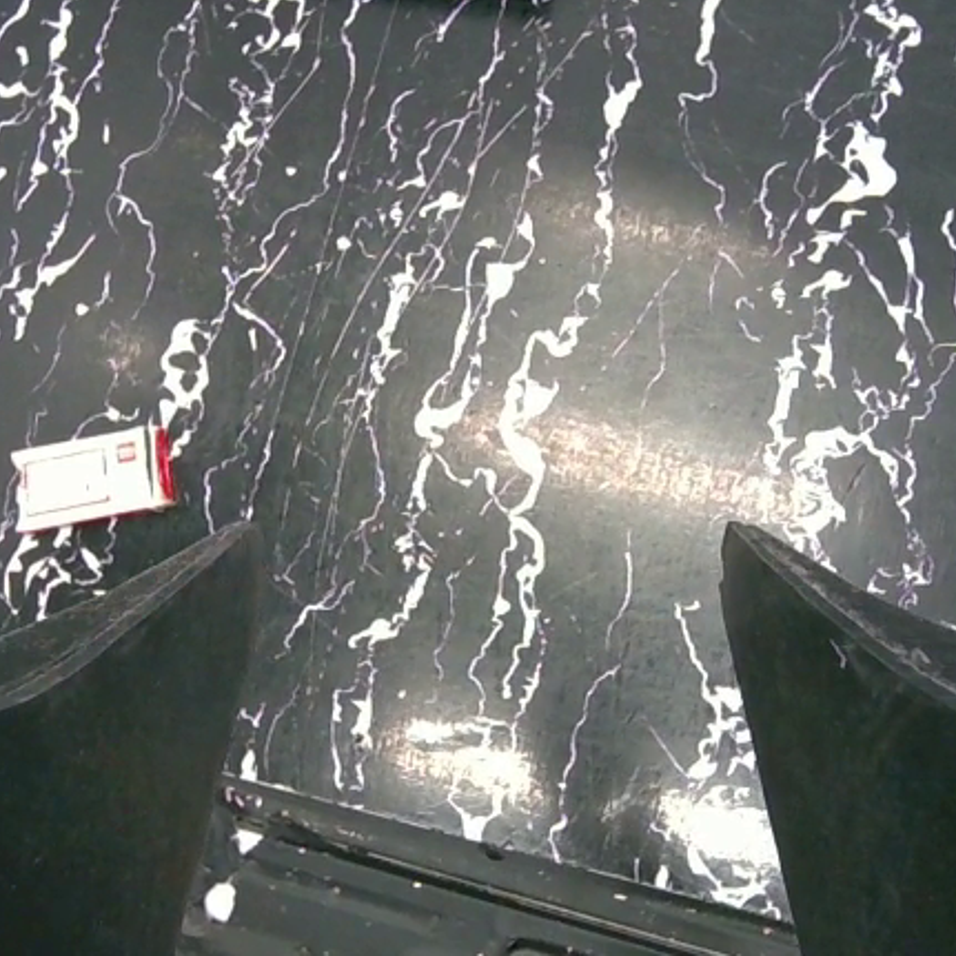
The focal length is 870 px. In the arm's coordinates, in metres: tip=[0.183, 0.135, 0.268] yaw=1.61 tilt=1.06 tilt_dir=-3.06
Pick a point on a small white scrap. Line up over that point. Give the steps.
Small white scrap: pixel (100, 478)
Going straight down, the gripper lands at: (536, 582)
Error right in the image ≈ -0.204 m
Error up in the image ≈ 0.048 m
Image right, in the arm's axes = (cos(yaw), sin(yaw)) = (cos(1.61), sin(1.61)) = (-0.039, 0.999)
Image up, in the arm's axes = (-sin(yaw), cos(yaw)) = (-0.999, -0.039)
Move = error right × image right + error up × image up = -0.204 × (-0.039, 0.999) + 0.048 × (-0.999, -0.039) = (-0.040, -0.206) m
Target = tip + move = (0.183, 0.135) + (-0.040, -0.206) = (0.143, -0.071) m
Length of the move = √((-0.040)² + (-0.206)²) = 0.210 m
Already lined up (within 0.02 m)? 0.210 ≥ 0.02, so no
